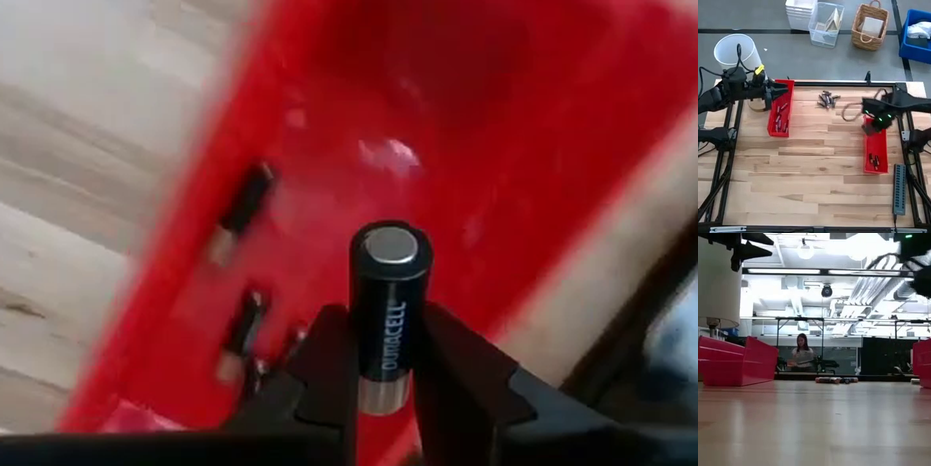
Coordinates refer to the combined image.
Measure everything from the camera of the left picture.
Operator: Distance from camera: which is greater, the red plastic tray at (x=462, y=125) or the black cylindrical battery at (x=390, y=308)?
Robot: The red plastic tray.
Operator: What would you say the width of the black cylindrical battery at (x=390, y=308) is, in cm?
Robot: 1.2 cm.
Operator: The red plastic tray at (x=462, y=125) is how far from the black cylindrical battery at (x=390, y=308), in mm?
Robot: 155 mm.
